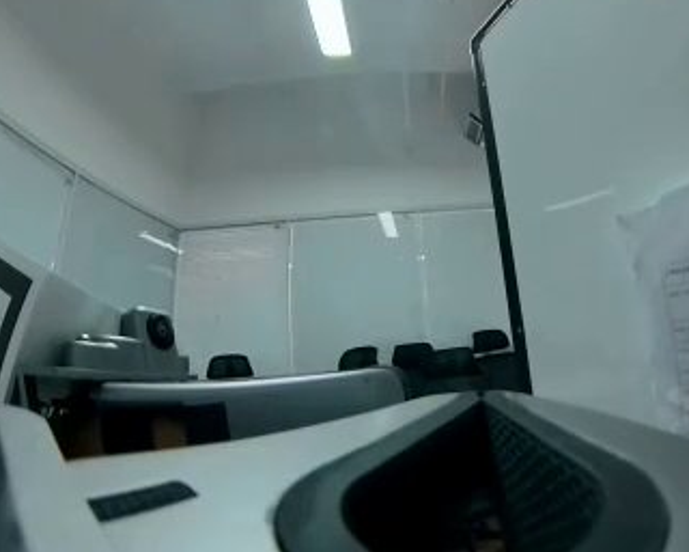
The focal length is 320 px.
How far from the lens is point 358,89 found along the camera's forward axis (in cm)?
307.8

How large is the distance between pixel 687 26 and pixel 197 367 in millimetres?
3566

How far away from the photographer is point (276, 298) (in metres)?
3.03

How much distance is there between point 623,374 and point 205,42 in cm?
350.8

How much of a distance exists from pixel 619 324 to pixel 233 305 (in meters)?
3.17

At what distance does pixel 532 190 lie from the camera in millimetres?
301

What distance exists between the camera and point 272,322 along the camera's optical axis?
3.01 metres

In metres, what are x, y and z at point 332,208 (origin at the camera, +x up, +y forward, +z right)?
(0.609, 3.022, -0.122)

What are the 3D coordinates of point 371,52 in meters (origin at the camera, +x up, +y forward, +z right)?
(1.950, 2.556, 0.105)

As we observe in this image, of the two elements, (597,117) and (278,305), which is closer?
(597,117)

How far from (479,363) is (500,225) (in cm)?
191.1

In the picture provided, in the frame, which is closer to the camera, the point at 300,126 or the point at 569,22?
the point at 569,22

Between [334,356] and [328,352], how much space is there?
0.217 ft

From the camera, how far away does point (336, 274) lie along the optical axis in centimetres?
293.5

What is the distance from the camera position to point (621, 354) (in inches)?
7.85

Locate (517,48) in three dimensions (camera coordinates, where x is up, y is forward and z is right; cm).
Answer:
(29.3, 31.1, 19.7)

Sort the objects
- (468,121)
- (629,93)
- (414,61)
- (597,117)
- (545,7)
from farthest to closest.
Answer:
(468,121) > (414,61) > (545,7) > (597,117) > (629,93)

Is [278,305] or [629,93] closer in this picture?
[629,93]

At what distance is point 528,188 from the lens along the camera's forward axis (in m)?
0.31

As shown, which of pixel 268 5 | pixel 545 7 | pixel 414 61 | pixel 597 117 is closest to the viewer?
pixel 597 117

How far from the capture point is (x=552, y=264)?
27.7cm

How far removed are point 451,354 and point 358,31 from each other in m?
2.62

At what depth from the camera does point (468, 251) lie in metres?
2.69
